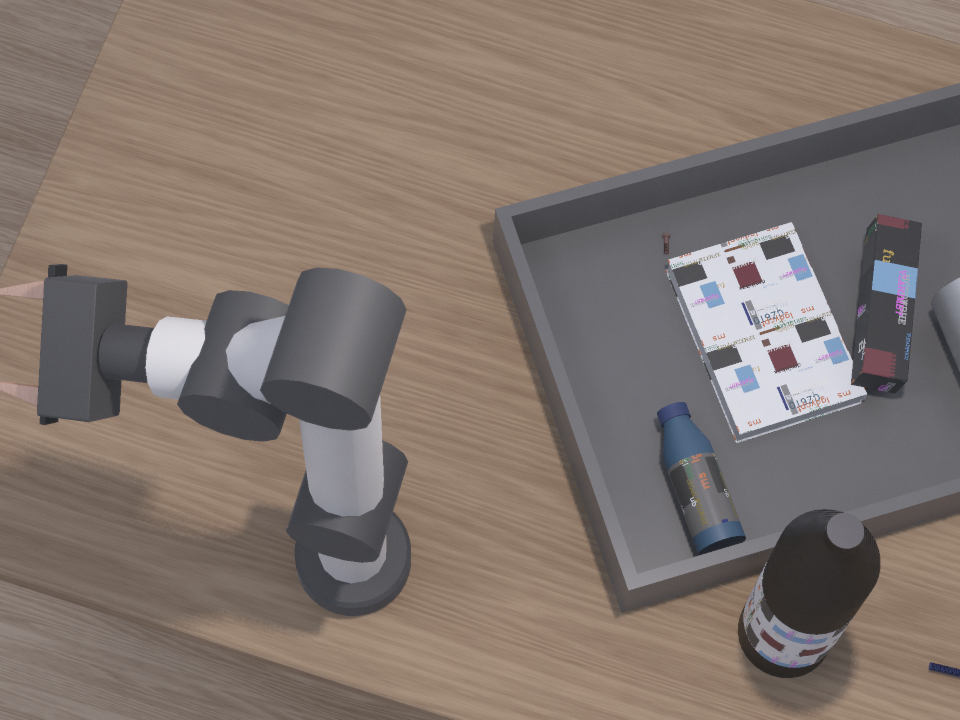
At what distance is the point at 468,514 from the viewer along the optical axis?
2.054 meters

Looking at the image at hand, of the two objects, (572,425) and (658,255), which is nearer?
(572,425)

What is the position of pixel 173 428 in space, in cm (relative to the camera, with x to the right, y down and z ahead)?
(-29.5, 6.6, 207.9)

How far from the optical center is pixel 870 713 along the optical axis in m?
1.991

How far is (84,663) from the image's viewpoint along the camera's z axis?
2.691 metres

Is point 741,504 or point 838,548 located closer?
point 838,548

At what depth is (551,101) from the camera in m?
2.224

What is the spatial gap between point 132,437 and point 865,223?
2.491 ft

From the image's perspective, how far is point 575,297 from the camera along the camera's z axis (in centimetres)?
213.8

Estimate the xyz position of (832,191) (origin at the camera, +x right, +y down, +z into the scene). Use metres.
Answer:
(0.357, -0.171, 2.190)

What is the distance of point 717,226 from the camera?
217.2 centimetres

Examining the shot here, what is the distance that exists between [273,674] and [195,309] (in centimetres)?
71.8

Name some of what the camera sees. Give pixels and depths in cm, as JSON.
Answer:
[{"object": "box", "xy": [886, 304], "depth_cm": 207.4}, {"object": "bottle", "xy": [808, 592], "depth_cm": 178.0}]

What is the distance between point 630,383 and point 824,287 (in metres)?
0.222

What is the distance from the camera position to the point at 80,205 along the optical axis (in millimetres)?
2166

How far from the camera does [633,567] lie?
196.0cm

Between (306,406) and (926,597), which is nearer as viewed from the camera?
(306,406)

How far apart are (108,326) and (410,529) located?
0.461 m
